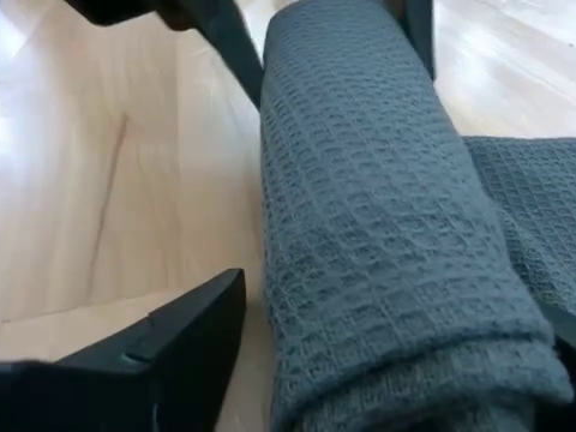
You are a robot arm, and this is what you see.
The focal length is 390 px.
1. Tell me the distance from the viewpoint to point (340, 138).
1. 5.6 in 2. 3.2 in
2
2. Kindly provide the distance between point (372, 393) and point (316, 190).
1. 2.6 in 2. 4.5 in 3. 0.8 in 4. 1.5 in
4
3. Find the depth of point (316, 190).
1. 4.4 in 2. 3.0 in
2
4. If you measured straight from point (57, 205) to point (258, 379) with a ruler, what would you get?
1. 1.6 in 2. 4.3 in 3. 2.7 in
2
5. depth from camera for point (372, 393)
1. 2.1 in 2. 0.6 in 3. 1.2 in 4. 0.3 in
1
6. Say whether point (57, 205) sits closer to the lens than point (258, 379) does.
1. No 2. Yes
1
